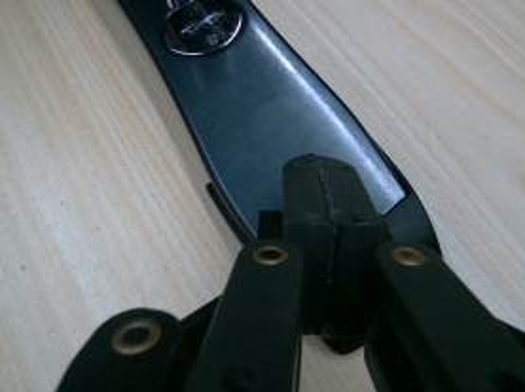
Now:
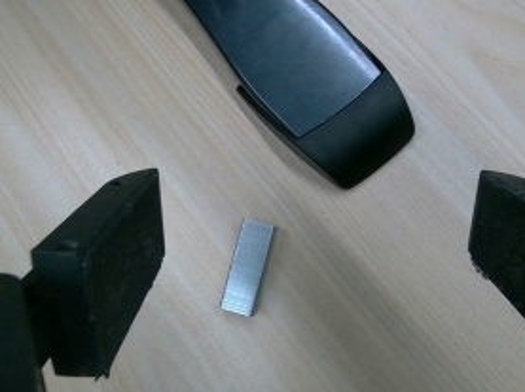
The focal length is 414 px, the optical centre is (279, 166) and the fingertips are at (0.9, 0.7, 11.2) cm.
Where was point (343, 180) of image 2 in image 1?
[336, 346]
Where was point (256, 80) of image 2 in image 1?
[234, 183]
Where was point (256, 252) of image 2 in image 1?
out of view
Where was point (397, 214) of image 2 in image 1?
out of view
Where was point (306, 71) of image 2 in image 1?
[303, 178]
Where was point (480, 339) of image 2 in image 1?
out of view
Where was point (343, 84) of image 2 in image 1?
[354, 203]
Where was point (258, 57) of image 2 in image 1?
[241, 152]
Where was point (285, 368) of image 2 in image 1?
out of view
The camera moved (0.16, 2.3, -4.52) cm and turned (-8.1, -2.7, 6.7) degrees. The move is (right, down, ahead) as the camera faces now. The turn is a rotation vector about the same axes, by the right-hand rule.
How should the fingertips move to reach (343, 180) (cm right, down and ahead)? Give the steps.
In image 1: (336, 346)
Lens distortion: small
Corrected for the turn = (336, 346) rotated by (8.1, 2.7, -6.7) degrees = (369, 273)
Disparity in y = 273 - 180 = 93 px
Pixels from centre = 273 - 166 = 107 px
Depth = (focal length * move down - pixels from centre * move ahead) / disparity = (414 * 2.3 - 107 * (-4.52)) / 93 = (952.2 - (-483.64)) / 93 = 1435.84 / 93 = 15.4 cm
Right of the camera = (x - centre x) * depth / focal length = (343 - 279) * 15.4 / 414 = 2.4 cm
Down from the camera = (y - centre y) * depth / focal length = (180 - 166) * 15.4 / 414 = 0.5 cm
From the fingertips = (right, down, depth) - fingertips = (2.4, 0.5, 15.4) - (0.9, 0.7, 11.2) = (1.5, -0.2, 4.2) cm
Would closing now pinch that exact spot? no
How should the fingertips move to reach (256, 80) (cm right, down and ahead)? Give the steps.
In image 1: (234, 183)
Lens distortion: small
Corrected for the turn = (234, 183) rotated by (8.1, 2.7, -6.7) degrees = (252, 129)
Disparity in y = 129 - 80 = 49 px
Pixels from centre = 129 - 166 = -37 px
Depth = (focal length * move down - pixels from centre * move ahead) / disparity = (414 * 2.3 - (-37) * (-4.52)) / 49 = (952.2 - 167.24) / 49 = 784.96 / 49 = 16.0 cm
Right of the camera = (x - centre x) * depth / focal length = (256 - 279) * 16.0 / 414 = -0.9 cm
Down from the camera = (y - centre y) * depth / focal length = (80 - 166) * 16.0 / 414 = -3.3 cm
From the fingertips = (right, down, depth) - fingertips = (-0.9, -3.3, 16.0) - (0.9, 0.7, 11.2) = (-1.8, -4.0, 4.8) cm
Would closing now pinch that exact spot? no
